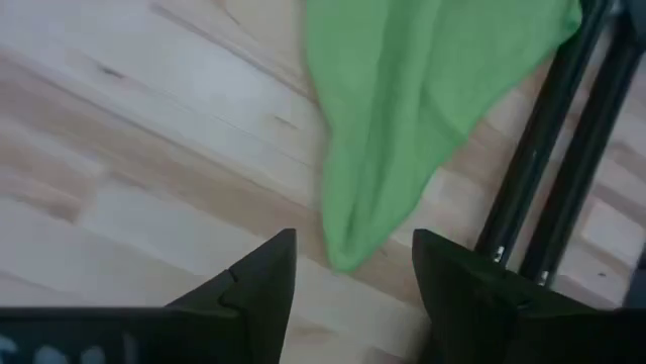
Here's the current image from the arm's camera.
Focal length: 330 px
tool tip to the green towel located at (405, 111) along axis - 176 mm.
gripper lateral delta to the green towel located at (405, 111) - Right 55 mm.
